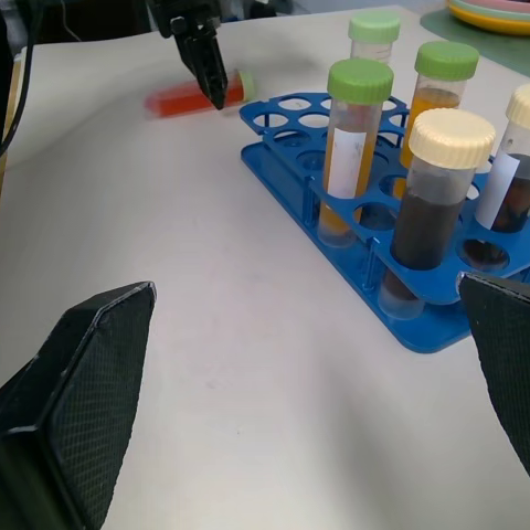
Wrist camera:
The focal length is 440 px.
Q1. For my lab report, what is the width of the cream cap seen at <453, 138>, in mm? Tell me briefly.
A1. My estimate is 33 millimetres.

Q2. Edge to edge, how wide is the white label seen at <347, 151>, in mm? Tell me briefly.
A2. Just about 17 millimetres.

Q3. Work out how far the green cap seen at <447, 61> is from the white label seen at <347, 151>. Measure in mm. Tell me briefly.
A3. They're about 78 millimetres apart.

